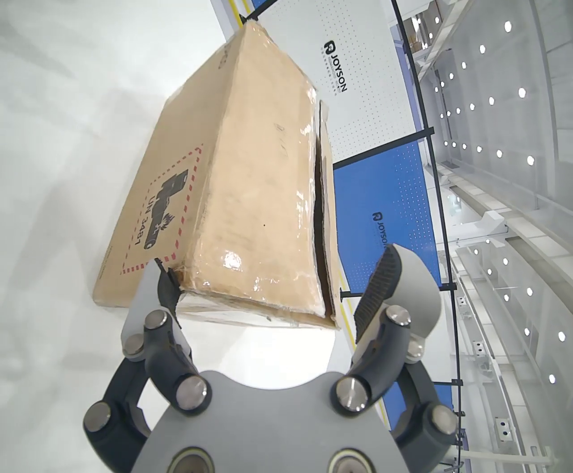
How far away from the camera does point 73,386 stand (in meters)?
0.177

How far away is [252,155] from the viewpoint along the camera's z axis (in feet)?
0.628

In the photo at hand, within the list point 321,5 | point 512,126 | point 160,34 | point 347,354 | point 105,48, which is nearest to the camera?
point 105,48

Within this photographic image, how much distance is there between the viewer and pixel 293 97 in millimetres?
261

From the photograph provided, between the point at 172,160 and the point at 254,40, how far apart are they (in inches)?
6.46

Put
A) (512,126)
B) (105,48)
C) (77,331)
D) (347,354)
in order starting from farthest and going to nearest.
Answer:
(512,126)
(347,354)
(105,48)
(77,331)

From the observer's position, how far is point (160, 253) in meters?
0.146

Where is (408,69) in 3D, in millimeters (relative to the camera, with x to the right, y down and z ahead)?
(1014, -1333, 1620)

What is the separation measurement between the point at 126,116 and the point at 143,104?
38 mm

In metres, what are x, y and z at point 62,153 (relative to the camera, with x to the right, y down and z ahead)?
(-0.219, -0.084, 0.204)

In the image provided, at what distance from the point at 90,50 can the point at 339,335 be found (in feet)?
8.775

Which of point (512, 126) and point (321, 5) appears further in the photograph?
point (512, 126)

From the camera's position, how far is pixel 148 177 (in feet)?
0.753

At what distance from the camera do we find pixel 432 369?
2508 mm

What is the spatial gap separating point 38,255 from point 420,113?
7.541ft

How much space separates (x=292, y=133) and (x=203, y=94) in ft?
0.337

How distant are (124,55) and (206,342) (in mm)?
416

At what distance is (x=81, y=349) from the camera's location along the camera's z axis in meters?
0.188

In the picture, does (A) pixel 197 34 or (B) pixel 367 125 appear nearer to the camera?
(A) pixel 197 34

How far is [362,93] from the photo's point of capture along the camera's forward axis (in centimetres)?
178.9

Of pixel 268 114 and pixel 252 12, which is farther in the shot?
pixel 252 12

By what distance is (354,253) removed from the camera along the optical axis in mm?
2452

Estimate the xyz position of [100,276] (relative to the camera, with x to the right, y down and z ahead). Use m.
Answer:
(-0.176, 0.039, 0.208)
